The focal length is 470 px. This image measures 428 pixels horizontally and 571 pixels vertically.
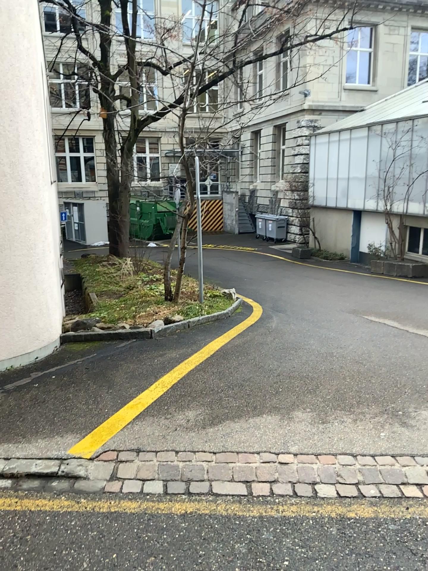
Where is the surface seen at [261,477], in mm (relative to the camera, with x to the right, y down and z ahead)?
(256, 1063, 2545)

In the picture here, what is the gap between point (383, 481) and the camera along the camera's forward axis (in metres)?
2.55

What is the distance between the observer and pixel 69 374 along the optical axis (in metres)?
3.98

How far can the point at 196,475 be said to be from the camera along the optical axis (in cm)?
260

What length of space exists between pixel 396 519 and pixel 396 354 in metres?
2.66

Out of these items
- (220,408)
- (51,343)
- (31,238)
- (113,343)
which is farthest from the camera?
(113,343)

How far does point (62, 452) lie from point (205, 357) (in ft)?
6.53

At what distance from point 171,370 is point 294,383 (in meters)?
1.07

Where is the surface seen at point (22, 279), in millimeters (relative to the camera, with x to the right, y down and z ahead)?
(-1671, -4, 4152)

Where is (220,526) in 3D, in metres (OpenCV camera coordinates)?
(0.04, 1.16, 2.23)

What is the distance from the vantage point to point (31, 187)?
4352 millimetres

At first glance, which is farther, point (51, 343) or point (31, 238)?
point (51, 343)

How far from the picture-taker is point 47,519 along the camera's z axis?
2268 mm

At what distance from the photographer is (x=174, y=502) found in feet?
7.89

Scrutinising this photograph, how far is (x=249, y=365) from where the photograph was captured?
4.38 m

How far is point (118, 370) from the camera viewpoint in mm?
4148

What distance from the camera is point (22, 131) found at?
422 cm

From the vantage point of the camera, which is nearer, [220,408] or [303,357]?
[220,408]

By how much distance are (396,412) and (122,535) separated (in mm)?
2123

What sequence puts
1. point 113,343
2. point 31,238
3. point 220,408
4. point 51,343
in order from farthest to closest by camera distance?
point 113,343
point 51,343
point 31,238
point 220,408

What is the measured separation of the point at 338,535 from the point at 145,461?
1.11 metres

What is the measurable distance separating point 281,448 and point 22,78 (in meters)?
3.78
